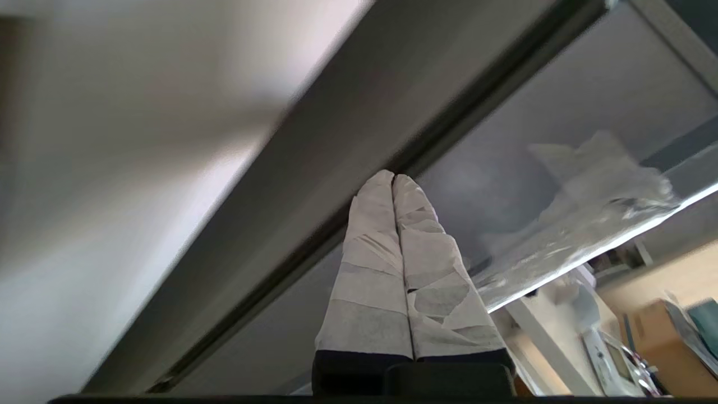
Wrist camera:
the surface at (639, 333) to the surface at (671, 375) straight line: 10.6 centimetres
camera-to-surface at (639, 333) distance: 90.5 centimetres
